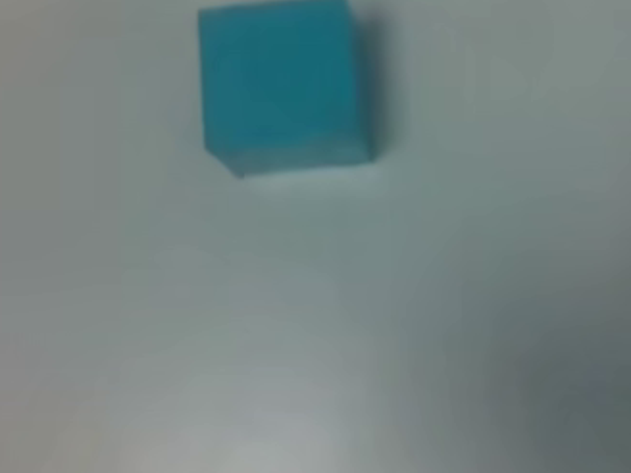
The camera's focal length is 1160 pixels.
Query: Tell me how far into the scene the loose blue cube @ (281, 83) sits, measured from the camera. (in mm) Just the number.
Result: 295
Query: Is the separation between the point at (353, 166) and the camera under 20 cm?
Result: no
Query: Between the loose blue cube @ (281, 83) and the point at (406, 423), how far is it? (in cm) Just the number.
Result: 9.8
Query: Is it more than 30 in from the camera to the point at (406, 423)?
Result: no
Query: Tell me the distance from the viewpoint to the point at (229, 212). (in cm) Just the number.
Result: 33.2
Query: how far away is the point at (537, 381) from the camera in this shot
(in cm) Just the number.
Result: 31.2
